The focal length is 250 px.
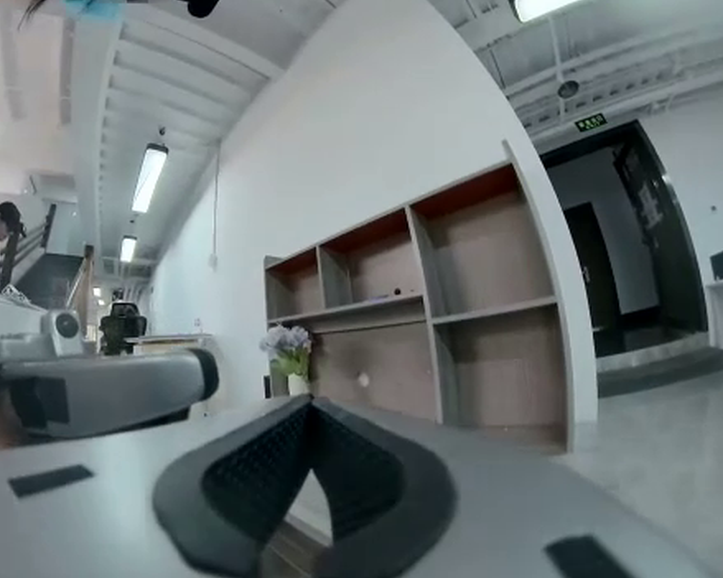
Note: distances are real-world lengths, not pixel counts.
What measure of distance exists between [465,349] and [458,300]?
122 millimetres

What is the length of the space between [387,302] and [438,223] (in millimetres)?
259

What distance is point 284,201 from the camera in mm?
1154

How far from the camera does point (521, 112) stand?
6.677 ft

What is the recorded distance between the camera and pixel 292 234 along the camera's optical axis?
1091 millimetres

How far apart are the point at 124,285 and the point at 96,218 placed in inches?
75.01

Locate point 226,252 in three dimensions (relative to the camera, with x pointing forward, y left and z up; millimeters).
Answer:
(1554, 930, 249)

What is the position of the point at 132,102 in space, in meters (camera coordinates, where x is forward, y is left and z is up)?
(1.205, 1.812, 1.531)

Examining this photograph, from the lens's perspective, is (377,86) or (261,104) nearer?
(377,86)

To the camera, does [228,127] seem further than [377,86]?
Yes

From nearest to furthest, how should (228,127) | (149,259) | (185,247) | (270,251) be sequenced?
(270,251)
(228,127)
(185,247)
(149,259)

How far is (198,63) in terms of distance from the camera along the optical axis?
3.830 feet

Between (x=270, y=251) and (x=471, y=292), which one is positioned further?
(x=270, y=251)

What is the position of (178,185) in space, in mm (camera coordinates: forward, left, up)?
(2351, 2153, 1245)

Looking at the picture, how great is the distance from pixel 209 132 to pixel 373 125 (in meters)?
1.938

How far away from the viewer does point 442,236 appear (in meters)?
0.648

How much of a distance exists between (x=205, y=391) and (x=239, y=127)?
2.286 metres

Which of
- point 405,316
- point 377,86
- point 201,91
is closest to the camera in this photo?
point 405,316

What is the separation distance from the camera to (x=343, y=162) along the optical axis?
0.921m

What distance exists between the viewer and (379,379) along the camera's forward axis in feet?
2.464

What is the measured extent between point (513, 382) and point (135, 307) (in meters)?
3.062

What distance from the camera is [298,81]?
1.180 metres

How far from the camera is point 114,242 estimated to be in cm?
304.3
